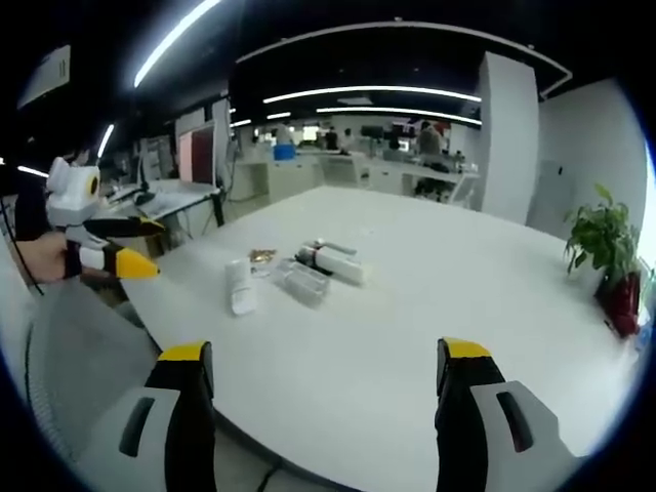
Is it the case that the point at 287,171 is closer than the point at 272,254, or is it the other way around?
the point at 272,254

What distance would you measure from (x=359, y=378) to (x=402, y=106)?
532.6 cm

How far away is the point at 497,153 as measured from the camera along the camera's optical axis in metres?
1.79

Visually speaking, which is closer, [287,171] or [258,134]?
[287,171]

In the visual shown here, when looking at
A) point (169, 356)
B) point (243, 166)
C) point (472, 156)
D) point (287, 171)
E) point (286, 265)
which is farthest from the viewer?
point (472, 156)

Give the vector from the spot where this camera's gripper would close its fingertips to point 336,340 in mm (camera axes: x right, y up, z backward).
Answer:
(7, -86, -179)

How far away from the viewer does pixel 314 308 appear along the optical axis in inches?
14.68

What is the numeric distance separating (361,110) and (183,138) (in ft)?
15.87

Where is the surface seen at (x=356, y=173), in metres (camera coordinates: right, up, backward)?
(0.308, 0.710, -2.000)

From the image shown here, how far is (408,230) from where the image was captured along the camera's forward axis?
0.69 meters

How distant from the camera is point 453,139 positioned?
3.89 metres

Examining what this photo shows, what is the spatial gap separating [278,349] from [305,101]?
5.58 meters

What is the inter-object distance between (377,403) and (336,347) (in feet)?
0.35

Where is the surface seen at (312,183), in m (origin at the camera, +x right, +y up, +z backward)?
(-0.155, 0.811, -2.704)

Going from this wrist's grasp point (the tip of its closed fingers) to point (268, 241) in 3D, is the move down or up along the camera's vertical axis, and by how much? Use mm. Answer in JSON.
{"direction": "up", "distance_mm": 72}

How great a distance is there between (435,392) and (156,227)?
462 mm

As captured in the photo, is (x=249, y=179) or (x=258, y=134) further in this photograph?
(x=258, y=134)

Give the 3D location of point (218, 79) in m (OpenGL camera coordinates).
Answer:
(-0.297, 0.474, -0.422)

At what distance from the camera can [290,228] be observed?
70.7 cm

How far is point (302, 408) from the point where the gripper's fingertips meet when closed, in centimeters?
16.3

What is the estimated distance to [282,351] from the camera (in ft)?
0.94

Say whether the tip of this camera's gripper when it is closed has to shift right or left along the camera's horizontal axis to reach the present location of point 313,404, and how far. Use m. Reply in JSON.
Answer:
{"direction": "left", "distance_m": 0.025}

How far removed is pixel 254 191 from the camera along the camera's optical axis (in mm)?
3656

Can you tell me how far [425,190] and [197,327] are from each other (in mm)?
3335

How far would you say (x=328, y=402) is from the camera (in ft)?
0.71

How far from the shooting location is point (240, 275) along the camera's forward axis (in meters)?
0.42

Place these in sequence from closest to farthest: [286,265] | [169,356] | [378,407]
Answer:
[169,356]
[378,407]
[286,265]
